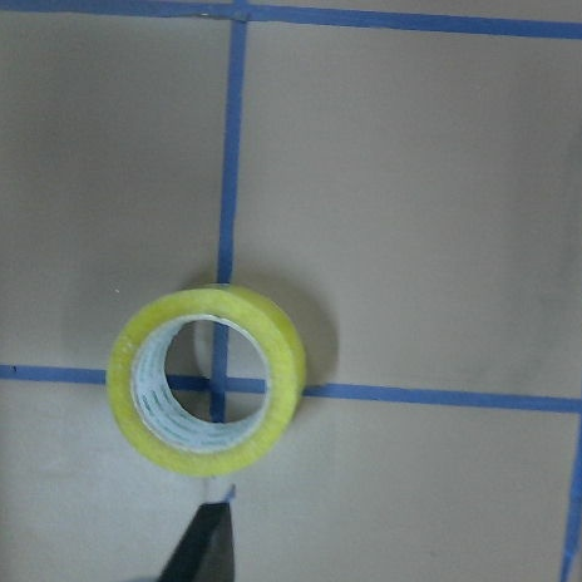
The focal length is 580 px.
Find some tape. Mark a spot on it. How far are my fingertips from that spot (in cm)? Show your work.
Where the fingertips would meet: at (406, 512), depth ≈ 16.0 cm
Tape: at (186, 444), depth ≈ 34.3 cm
Forward = object depth - fingertip depth = 34.3 - 16.0 = 18.3 cm
Right of the fingertips ≈ -11.6 cm
Down from the fingertips ≈ 2.6 cm
Distance = √(forward² + right² + down²) = √(18.3² + (-11.6)² + 2.6²) = 21.8 cm
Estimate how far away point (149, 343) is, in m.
0.34
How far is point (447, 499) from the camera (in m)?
0.39
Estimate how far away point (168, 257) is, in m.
0.38
